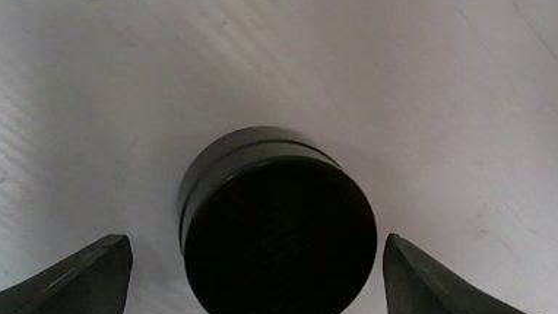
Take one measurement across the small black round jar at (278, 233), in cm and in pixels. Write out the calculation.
Actual size ~ 4.5 cm
Edges: (180, 233), (376, 233)
Size in pixels = 376 - 180 = 196 px
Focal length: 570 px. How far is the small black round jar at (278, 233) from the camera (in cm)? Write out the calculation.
Depth = focal length * actual size / size in pixels = 570 * 4.5 / 196 = 13.1 cm
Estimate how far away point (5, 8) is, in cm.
13.0
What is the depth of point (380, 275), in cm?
17.3
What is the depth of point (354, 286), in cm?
13.7
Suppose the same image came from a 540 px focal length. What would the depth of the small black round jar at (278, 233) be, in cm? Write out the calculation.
Depth = focal length * actual size / size in pixels = 540 * 4.5 / 196 = 12.4 cm
